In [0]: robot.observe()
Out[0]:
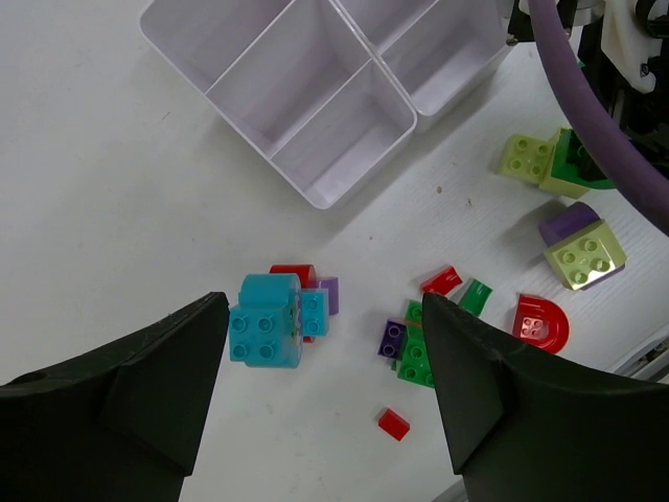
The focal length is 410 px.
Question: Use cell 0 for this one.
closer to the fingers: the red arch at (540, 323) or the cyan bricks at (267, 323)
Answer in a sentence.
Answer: Of the cyan bricks at (267, 323) and the red arch at (540, 323), the fingertips are closer to the cyan bricks.

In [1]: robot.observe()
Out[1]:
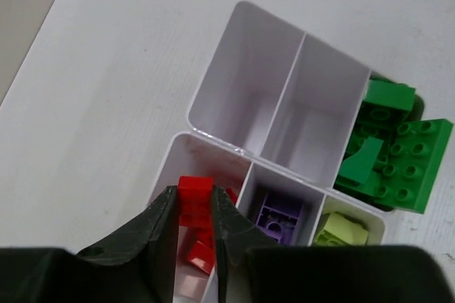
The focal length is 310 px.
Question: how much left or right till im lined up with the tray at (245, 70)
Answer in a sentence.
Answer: The arm's lateral step to align the jaws with the tray at (245, 70) is 4.0 cm to the right.

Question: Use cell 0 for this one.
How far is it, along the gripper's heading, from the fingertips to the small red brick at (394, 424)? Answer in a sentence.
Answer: The gripper's remaining advance to be level with the small red brick at (394, 424) is 3.1 cm.

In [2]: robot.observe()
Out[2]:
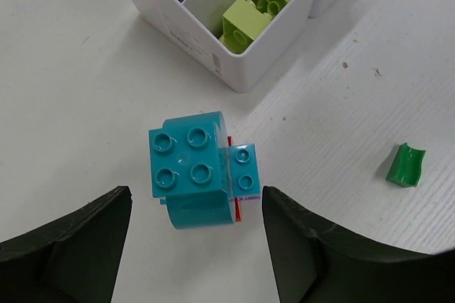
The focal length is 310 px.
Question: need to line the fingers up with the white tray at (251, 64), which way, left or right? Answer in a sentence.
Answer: The white tray at (251, 64) is positioned to the gripper's right.

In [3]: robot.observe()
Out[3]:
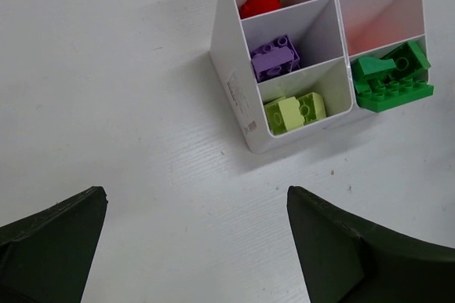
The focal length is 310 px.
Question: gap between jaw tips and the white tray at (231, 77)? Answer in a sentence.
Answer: Distance from the claw tips to the white tray at (231, 77) is estimated at 20.5 cm.

